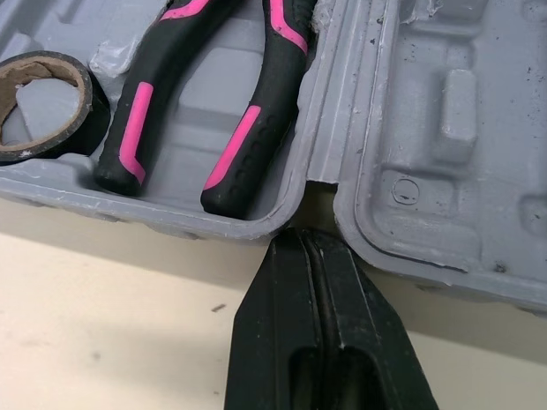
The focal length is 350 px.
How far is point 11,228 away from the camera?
0.380ft

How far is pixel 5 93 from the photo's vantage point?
115 mm

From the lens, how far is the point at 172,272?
10.5cm

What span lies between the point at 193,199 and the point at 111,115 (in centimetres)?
4.4

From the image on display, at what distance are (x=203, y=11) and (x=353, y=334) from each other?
0.351 feet

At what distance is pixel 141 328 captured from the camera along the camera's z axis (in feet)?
0.33

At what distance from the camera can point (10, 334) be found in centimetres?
10.4

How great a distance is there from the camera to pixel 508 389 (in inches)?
3.44

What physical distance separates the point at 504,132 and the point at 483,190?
20 mm

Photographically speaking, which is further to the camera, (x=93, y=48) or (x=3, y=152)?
(x=93, y=48)

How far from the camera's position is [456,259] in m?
0.08

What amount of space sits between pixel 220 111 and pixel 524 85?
94 mm

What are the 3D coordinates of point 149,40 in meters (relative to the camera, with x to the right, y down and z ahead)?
(-0.039, -0.052, 0.109)

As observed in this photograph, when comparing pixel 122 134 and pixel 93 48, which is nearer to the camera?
pixel 122 134

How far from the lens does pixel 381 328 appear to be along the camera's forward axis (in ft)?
0.20

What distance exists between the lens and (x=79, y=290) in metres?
0.11

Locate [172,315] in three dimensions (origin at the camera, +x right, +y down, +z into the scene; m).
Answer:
(-0.029, 0.032, 0.101)

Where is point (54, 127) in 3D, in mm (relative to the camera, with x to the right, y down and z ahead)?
(-69, -24, 108)

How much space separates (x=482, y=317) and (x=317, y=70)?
82mm

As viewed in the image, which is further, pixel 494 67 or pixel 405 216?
pixel 494 67

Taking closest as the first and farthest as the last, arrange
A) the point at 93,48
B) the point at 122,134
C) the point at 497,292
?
the point at 497,292 < the point at 122,134 < the point at 93,48

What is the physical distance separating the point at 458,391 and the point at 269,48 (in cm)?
10.7

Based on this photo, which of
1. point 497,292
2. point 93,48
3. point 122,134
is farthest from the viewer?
point 93,48
